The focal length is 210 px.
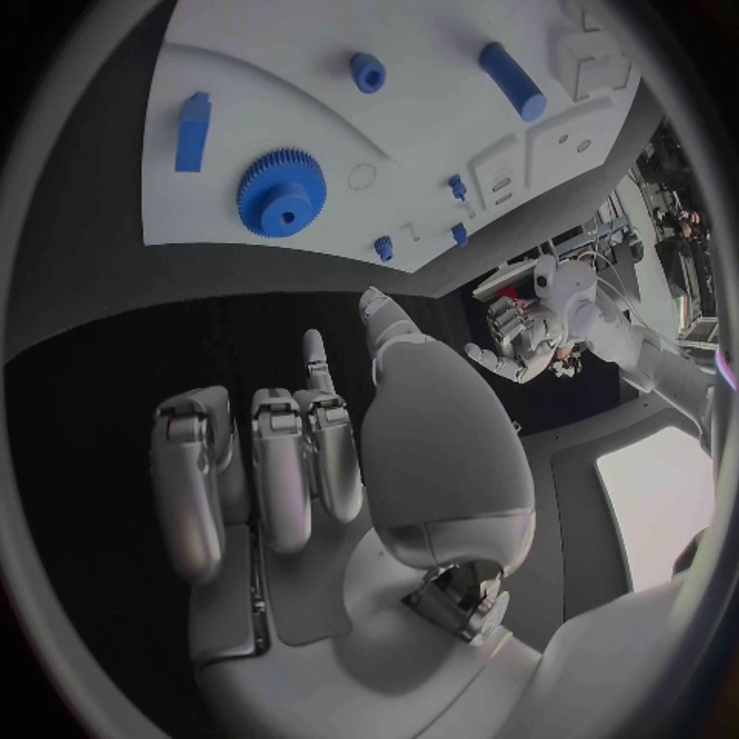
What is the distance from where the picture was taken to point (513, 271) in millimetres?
1406

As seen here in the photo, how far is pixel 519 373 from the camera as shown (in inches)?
11.28

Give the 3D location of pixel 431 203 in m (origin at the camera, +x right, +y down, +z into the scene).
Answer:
(0.074, -0.145, 0.191)

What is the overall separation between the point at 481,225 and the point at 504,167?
14.2 centimetres

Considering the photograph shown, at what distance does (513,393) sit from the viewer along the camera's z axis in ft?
8.021

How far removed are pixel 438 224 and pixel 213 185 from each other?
24.8 centimetres

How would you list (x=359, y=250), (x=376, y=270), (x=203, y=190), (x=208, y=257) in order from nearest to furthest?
(x=203, y=190) → (x=208, y=257) → (x=359, y=250) → (x=376, y=270)

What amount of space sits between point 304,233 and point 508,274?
189.0cm

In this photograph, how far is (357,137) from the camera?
99mm

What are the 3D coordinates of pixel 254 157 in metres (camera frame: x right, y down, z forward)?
(-0.062, -0.097, 0.084)

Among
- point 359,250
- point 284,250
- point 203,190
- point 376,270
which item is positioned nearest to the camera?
point 203,190

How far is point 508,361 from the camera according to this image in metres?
0.295

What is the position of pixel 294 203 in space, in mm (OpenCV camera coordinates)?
(-43, -82, 109)

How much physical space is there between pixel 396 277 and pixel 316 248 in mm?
227

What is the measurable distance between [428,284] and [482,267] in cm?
19.6

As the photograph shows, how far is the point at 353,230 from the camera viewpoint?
0.193 meters

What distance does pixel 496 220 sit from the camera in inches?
10.86

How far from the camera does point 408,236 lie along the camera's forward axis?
0.243 metres

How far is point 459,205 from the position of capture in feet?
0.674

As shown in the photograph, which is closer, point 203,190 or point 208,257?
point 203,190

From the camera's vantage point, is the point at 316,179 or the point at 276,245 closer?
the point at 316,179

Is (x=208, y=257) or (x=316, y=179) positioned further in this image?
(x=208, y=257)

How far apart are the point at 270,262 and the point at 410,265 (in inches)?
9.51
